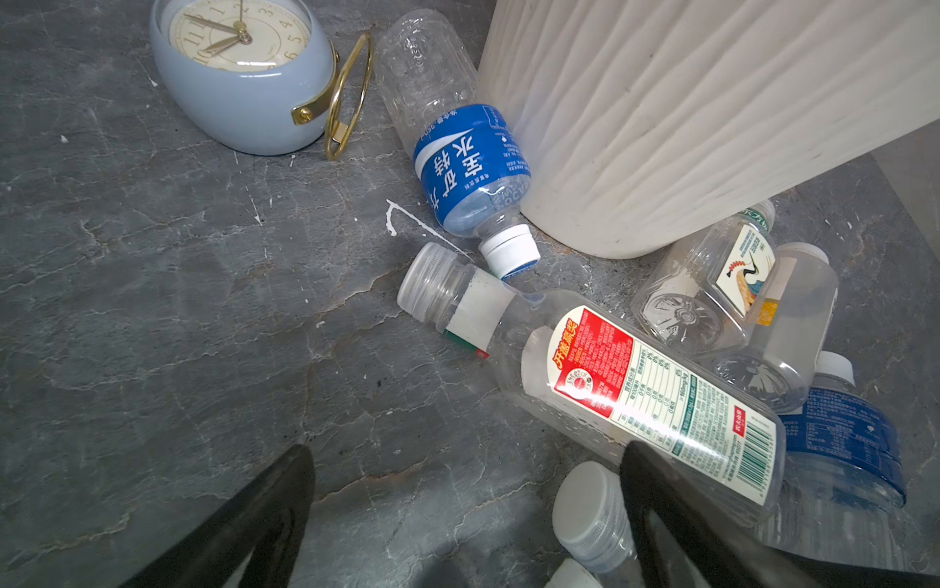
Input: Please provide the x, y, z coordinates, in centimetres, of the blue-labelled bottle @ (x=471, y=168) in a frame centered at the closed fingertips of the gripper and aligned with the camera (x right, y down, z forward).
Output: (0.2, -10.6, 8.2)
